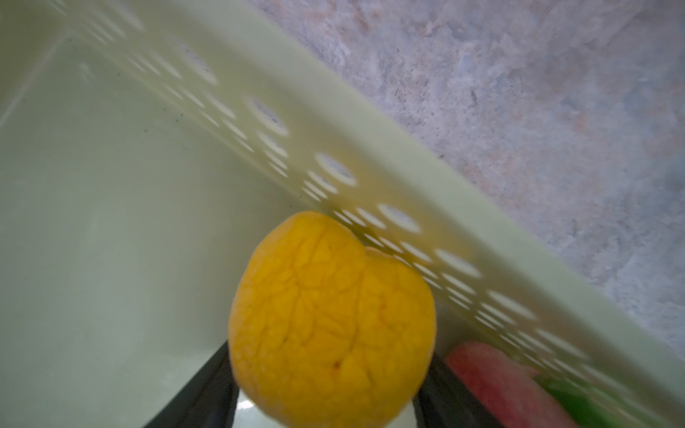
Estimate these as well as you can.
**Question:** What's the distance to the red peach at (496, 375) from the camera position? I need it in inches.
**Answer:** 3.4

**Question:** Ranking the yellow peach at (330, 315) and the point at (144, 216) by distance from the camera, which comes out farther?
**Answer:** point at (144, 216)

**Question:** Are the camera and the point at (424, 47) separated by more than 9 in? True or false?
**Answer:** False.

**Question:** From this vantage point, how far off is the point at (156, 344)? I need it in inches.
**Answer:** 4.4

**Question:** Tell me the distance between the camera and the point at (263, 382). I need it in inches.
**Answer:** 2.4

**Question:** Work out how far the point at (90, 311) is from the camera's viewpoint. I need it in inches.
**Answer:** 4.2

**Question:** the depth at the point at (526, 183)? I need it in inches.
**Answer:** 5.1

